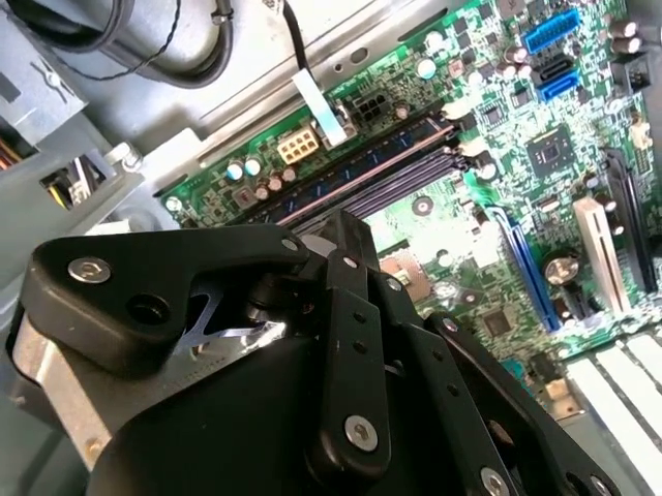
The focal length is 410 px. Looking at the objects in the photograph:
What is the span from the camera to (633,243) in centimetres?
23.5

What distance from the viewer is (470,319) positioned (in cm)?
27.2

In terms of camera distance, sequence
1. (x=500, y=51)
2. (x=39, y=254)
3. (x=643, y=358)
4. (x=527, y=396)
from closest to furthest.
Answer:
(x=39, y=254), (x=527, y=396), (x=500, y=51), (x=643, y=358)

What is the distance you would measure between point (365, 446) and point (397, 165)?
175mm

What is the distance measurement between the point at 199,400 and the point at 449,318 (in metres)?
0.080

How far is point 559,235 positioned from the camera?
0.794ft

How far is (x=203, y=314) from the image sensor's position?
0.309 ft

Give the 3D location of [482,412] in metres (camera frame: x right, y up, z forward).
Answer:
(0.037, -0.041, 0.100)

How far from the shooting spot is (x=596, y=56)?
0.193 meters

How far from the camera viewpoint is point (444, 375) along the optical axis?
0.084 m

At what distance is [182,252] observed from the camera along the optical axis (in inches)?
3.38

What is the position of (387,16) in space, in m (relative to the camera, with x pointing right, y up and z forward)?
(0.028, 0.111, 0.195)

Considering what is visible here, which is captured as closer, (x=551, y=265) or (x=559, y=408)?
(x=551, y=265)

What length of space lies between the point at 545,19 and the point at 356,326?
0.181 metres

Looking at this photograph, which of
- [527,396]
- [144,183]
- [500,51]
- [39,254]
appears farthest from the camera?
[144,183]

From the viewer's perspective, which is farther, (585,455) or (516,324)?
(516,324)

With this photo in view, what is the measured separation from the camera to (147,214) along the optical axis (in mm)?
242

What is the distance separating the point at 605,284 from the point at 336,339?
23.1cm

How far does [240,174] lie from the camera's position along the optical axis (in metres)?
0.210

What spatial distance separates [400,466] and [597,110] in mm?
214

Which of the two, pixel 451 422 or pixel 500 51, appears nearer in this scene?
pixel 451 422

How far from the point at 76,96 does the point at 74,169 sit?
0.062 meters

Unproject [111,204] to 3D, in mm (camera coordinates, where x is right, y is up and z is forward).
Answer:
(-100, 20, 185)
